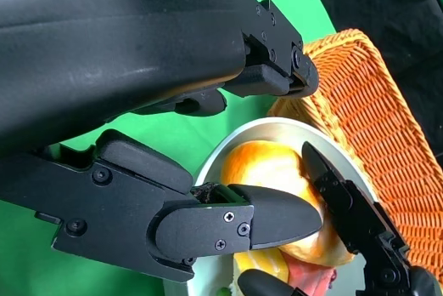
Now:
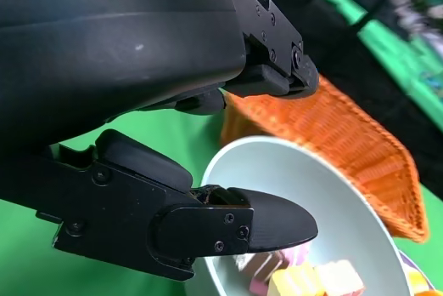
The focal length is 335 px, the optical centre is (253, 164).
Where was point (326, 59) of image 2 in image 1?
[415, 67]
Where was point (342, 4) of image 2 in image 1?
out of view
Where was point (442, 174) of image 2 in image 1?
out of view
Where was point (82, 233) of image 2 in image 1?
on the gripper
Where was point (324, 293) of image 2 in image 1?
out of view
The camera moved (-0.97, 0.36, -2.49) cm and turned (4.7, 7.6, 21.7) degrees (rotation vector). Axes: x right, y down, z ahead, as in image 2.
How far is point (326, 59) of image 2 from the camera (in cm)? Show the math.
Same point in image 1: (415, 67)
Lens distortion: small
With the camera's turn undone = (415, 67) rotated by (-4.7, -7.6, -21.7) degrees = (323, 58)
Disparity in x = 323 − 326 = -3 px, too small to triangulate
Depth ≈ 86.8 cm
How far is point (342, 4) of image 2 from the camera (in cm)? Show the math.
Same point in image 1: out of view, so can't triangulate
Depth ≈ 83.7 cm
